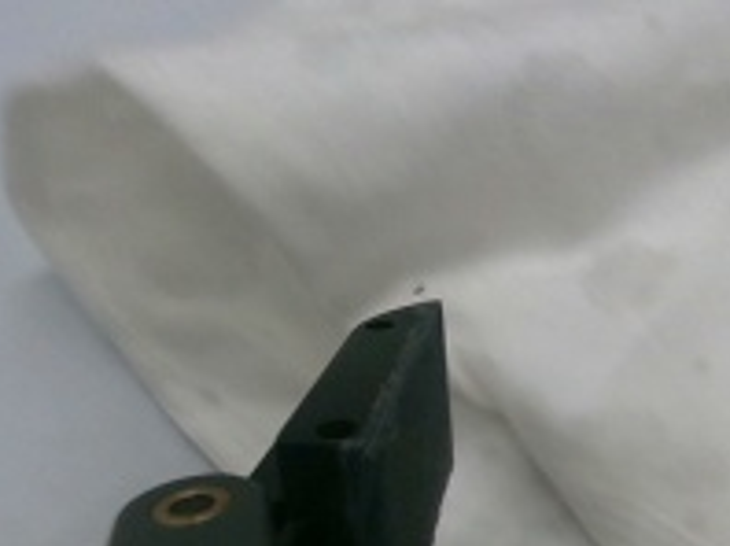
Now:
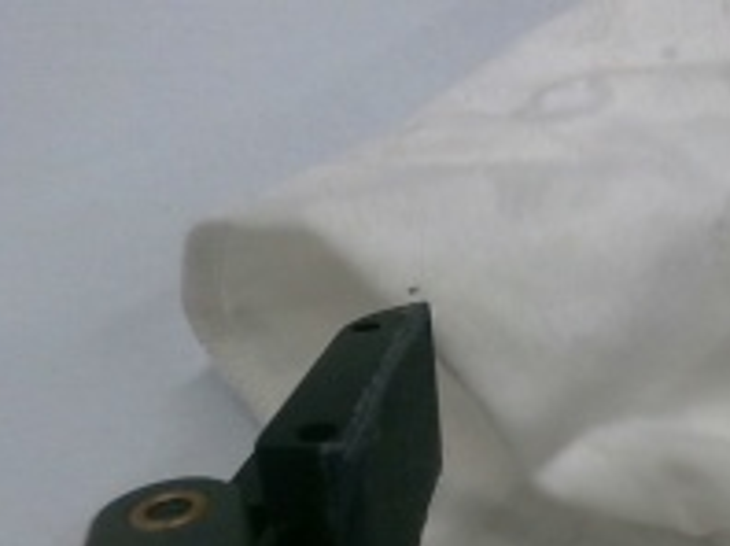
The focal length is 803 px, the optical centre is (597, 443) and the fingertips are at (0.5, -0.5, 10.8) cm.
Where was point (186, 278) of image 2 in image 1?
[5, 155]
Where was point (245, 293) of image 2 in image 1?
[73, 178]
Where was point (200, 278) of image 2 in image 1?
[23, 158]
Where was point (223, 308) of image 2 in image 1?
[50, 195]
